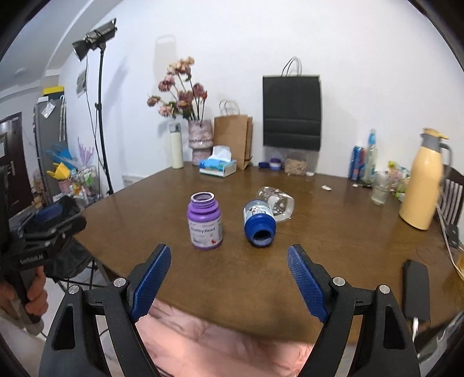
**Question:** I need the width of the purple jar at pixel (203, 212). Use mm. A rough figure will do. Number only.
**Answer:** 59

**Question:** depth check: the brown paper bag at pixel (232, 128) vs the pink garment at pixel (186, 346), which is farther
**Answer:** brown paper bag

